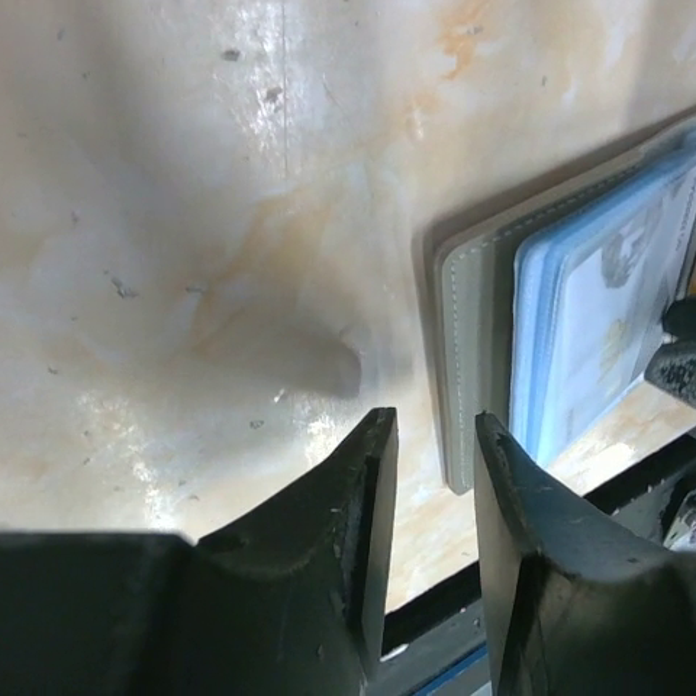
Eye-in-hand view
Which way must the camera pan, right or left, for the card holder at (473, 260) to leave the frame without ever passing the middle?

left

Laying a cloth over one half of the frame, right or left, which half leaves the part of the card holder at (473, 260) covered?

right

